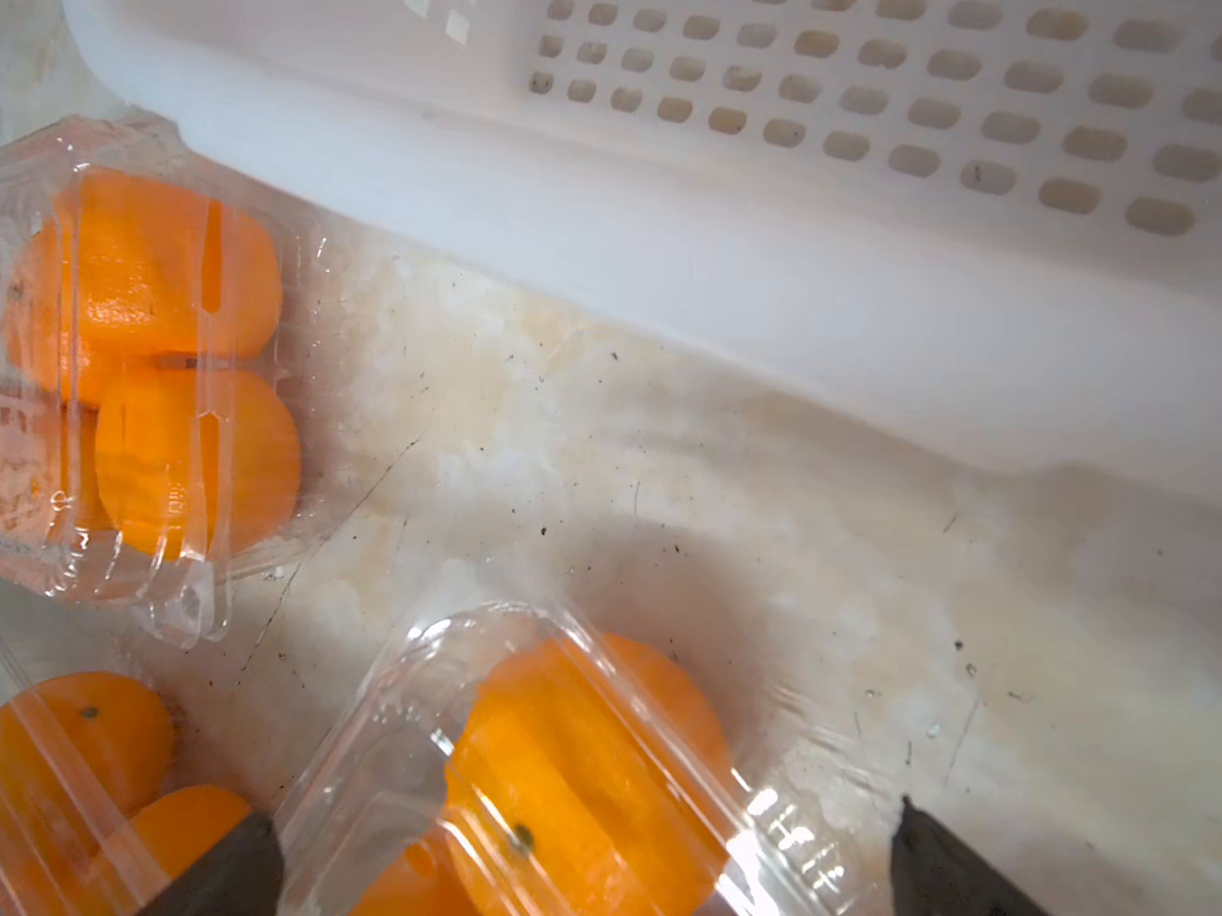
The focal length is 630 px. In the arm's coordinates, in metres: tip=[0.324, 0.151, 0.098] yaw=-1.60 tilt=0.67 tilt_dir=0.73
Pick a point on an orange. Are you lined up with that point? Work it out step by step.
Orange: pixel (560, 785)
Where the gripper would land if lowered vertically: (734, 694)
Offset right in the image ≈ -0.026 m
Offset up in the image ≈ -0.011 m
Image right, in the arm's axes = (cos(yaw), sin(yaw)) = (cos(-1.60), sin(-1.60)) = (-0.029, -1.000)
Image up, in the arm's axes = (-sin(yaw), cos(yaw)) = (1.000, -0.029)
Move = offset right × image right + offset up × image up = -0.026 × (-0.029, -1.000) + (-0.011) × (1.000, -0.029) = (-0.010, 0.026) m
Goal = tip + move = (0.324, 0.151) + (-0.010, 0.026) = (0.314, 0.177) m
Distance to move = √((-0.010)² + 0.026²) = 0.028 m
Lined up (within 0.02 m)? 0.028 ≥ 0.02, so no
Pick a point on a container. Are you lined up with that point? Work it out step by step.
Container: pixel (114, 452)
Where the gripper would land if lowered vertically: (734, 694)
Offset right in the image ≈ -0.212 m
Offset up in the image ≈ 0.065 m
Image right, in the arm's axes = (cos(yaw), sin(yaw)) = (cos(-1.60), sin(-1.60)) = (-0.029, -1.000)
Image up, in the arm's axes = (-sin(yaw), cos(yaw)) = (1.000, -0.029)
Move = offset right × image right + offset up × image up = -0.212 × (-0.029, -1.000) + 0.065 × (1.000, -0.029) = (0.071, 0.210) m
Goal = tip + move = (0.324, 0.151) + (0.071, 0.210) = (0.395, 0.361) m
Distance to move = √(0.071² + 0.210²) = 0.222 m
Lined up (within 0.02 m)? 0.222 ≥ 0.02, so no
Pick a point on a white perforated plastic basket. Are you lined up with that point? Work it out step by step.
White perforated plastic basket: pixel (1056, 204)
Where the gripper would land if lowered vertically: (734, 694)
Offset right in the image ≈ 0.072 m
Offset up in the image ≈ 0.112 m
Image right, in the arm's axes = (cos(yaw), sin(yaw)) = (cos(-1.60), sin(-1.60)) = (-0.029, -1.000)
Image up, in the arm's axes = (-sin(yaw), cos(yaw)) = (1.000, -0.029)
Move = offset right × image right + offset up × image up = 0.072 × (-0.029, -1.000) + 0.112 × (1.000, -0.029) = (0.110, -0.075) m
Goal = tip + move = (0.324, 0.151) + (0.110, -0.075) = (0.434, 0.076) m
Distance to move = √(0.110² + (-0.075)²) = 0.133 m
Lined up (within 0.02 m)? 0.133 ≥ 0.02, so no
